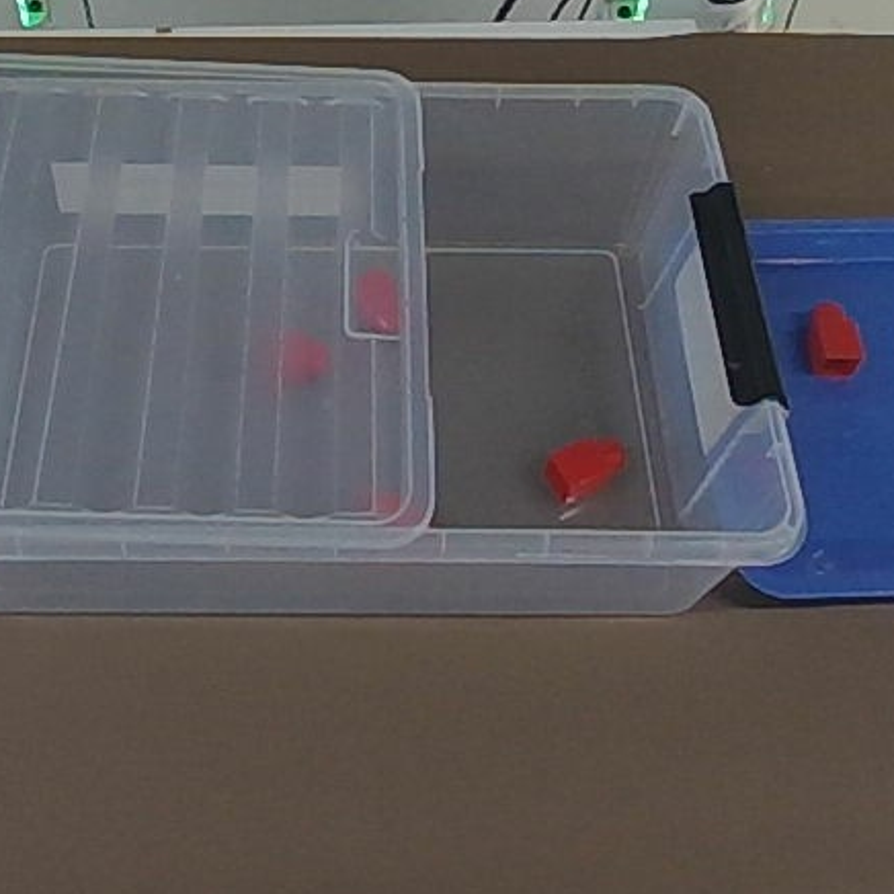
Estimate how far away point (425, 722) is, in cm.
86.4
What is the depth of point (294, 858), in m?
0.810
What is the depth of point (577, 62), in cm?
124.1
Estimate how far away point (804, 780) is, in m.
0.844
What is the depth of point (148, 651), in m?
0.888
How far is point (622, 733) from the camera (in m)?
0.861
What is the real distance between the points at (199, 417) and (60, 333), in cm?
11.5
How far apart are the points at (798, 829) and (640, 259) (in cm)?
46.1
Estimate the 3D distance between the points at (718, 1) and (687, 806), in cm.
82.8
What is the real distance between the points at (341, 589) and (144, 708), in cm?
16.0
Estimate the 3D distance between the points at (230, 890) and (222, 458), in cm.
27.7
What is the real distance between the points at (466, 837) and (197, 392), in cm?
33.9
